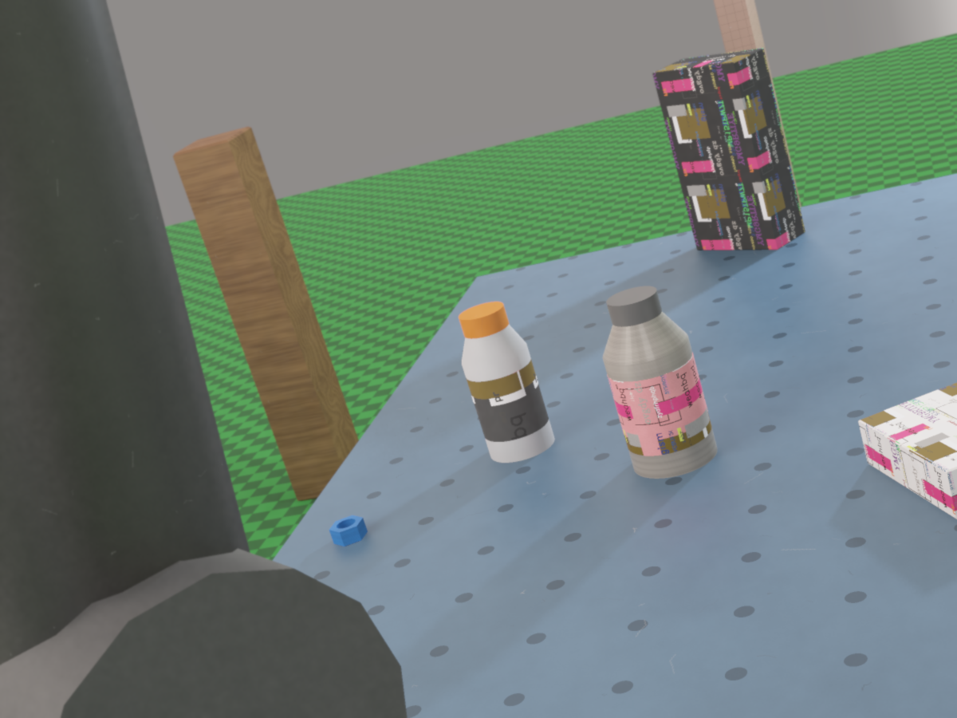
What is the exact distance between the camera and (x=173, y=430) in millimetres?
379

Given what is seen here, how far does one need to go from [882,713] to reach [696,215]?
718mm

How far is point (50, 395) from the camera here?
357mm

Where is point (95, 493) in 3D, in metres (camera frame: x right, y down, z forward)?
(-0.095, 0.033, 0.364)

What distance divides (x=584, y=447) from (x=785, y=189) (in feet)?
1.261

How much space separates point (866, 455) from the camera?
0.796 meters

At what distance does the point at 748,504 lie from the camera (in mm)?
794

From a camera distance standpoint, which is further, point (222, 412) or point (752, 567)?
point (222, 412)

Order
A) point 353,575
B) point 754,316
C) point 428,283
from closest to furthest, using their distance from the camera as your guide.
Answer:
point 353,575, point 754,316, point 428,283

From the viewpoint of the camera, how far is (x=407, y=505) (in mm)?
930

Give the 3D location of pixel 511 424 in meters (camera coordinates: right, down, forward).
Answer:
(0.021, 0.042, 0.937)

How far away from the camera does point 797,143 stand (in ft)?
13.900

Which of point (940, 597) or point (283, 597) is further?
point (940, 597)

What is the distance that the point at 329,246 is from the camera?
15.667 feet

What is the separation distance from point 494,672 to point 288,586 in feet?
1.129

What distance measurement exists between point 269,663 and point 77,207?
12.5 cm

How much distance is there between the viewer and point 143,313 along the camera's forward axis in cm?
37.2
